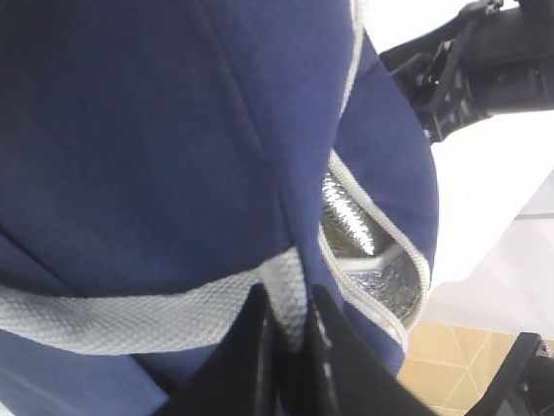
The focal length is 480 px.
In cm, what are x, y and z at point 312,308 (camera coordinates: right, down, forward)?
(0.7, 2.1, 10.1)

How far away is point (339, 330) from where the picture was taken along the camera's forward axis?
93 mm

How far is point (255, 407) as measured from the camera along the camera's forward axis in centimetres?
7.1

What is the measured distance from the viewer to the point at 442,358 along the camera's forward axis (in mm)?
1708

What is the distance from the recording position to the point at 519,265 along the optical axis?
1.074 m

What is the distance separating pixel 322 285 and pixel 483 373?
6.495 feet

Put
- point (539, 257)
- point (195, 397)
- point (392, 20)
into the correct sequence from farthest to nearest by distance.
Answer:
point (539, 257)
point (392, 20)
point (195, 397)

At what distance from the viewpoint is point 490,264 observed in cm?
112.8

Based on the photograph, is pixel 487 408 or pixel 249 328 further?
pixel 487 408

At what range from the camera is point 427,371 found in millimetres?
1658

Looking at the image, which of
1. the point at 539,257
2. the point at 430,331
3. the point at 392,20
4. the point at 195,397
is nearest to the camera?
the point at 195,397

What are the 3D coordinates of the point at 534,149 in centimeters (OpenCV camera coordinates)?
(34.4, -7.8, 64.6)

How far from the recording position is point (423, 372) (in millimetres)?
1644

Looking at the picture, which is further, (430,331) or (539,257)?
(430,331)

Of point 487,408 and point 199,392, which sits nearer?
point 199,392

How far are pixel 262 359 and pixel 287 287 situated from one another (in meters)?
0.023

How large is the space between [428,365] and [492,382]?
114.1 centimetres

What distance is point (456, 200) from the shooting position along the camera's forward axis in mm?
530

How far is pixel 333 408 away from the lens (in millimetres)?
70

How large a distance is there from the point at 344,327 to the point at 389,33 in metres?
0.456

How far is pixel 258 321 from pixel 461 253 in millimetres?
481

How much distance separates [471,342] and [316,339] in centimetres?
192.1

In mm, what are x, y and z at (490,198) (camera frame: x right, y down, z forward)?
(252, -12, 572)
